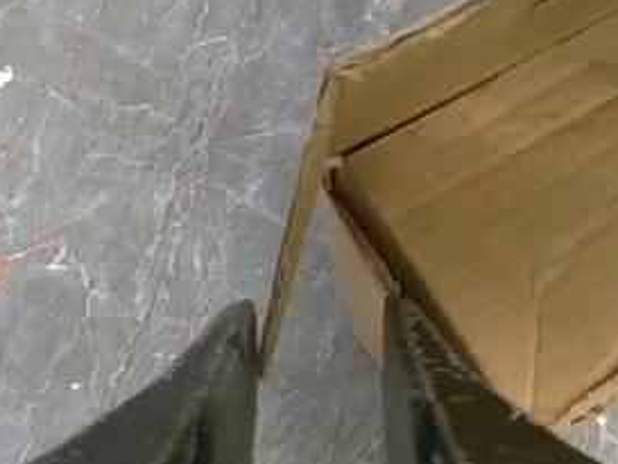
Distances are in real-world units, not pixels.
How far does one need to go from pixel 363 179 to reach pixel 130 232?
0.132 meters

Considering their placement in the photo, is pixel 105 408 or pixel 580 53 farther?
pixel 105 408

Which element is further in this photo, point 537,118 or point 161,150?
point 161,150

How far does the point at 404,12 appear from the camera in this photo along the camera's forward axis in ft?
0.957

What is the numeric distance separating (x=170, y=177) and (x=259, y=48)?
5.3 cm

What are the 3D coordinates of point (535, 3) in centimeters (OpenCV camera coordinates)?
(3.9, -3.9, 15.1)

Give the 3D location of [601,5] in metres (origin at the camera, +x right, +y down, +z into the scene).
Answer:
(0.054, -0.042, 0.160)

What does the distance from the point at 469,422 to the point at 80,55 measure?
238 millimetres

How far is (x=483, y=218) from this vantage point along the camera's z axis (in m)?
0.157

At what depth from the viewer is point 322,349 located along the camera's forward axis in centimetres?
25.7

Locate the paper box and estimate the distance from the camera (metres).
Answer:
[612, 198], 0.158 metres

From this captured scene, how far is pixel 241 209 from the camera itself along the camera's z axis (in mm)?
274

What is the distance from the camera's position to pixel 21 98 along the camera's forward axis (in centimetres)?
29.5

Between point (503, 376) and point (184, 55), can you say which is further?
point (184, 55)

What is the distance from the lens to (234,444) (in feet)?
0.364

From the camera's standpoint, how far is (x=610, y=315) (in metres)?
0.151

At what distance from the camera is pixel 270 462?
0.247m

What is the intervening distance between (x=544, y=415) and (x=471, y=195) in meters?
0.040
